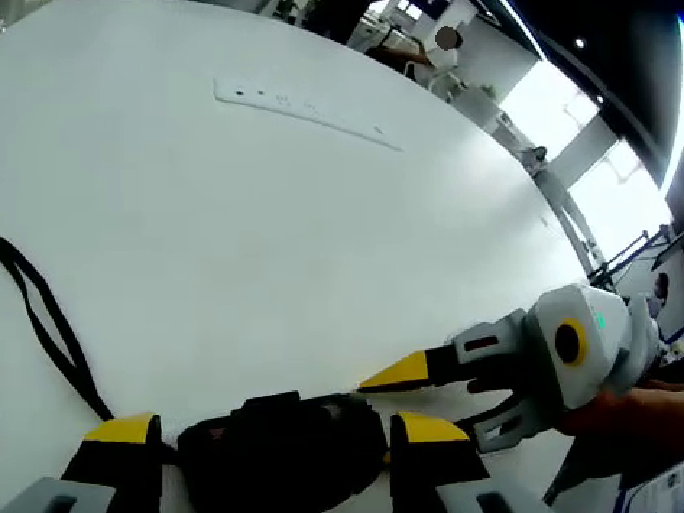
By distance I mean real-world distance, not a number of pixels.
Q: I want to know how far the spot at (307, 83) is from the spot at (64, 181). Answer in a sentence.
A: The real-world distance between the spot at (307, 83) and the spot at (64, 181) is approximately 0.372 meters.
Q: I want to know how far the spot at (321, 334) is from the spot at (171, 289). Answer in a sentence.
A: The real-world distance between the spot at (321, 334) and the spot at (171, 289) is approximately 0.104 meters.
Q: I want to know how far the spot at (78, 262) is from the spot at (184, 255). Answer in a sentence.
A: The real-world distance between the spot at (78, 262) and the spot at (184, 255) is approximately 0.073 meters.
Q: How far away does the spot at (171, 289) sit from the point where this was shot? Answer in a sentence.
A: In camera coordinates, the spot at (171, 289) has a depth of 0.165 meters.
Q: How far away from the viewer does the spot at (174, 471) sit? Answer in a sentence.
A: The camera is separated from the spot at (174, 471) by 0.112 meters.
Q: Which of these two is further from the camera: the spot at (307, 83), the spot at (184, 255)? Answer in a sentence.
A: Of the spot at (307, 83) and the spot at (184, 255), the camera is farther from the spot at (307, 83).
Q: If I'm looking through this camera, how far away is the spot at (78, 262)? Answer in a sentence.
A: The distance from the camera to the spot at (78, 262) is 0.137 meters.
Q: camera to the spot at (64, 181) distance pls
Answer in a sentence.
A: Relative to the camera, the spot at (64, 181) sits at a depth of 0.152 meters.
